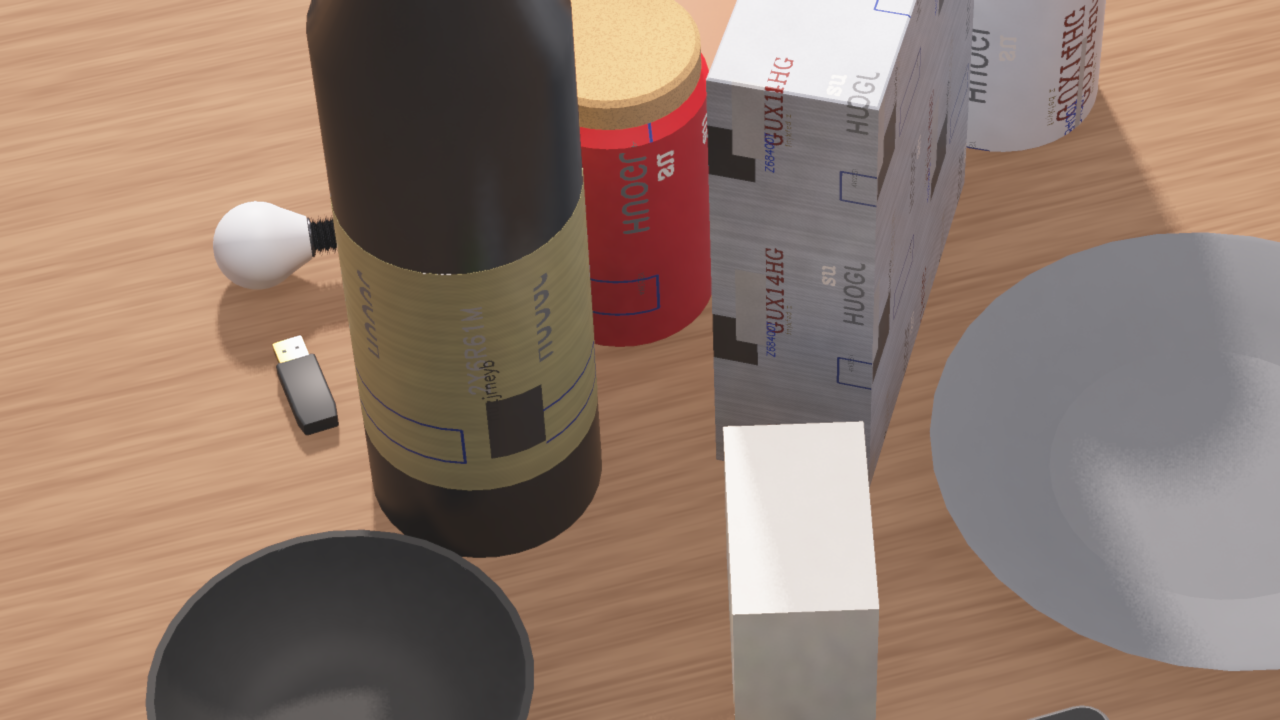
Prompt: Distance of the plug at pixel (305, 387) from the lens? Use m. Just the number.
Response: 1.31

Prompt: Distance of the jar at pixel (643, 167) from the lens? Use m. Just the number.
Response: 1.25

Prompt: Distance of the box at pixel (830, 202) from the lens? Use m. Just the number.
Response: 1.16

Prompt: Distance of the bulb at pixel (268, 243) from the lens? Use m. Just the number.
Response: 1.33

Prompt: Distance of pixel (378, 350) from the lens? Use m. Just the number.
Response: 1.19

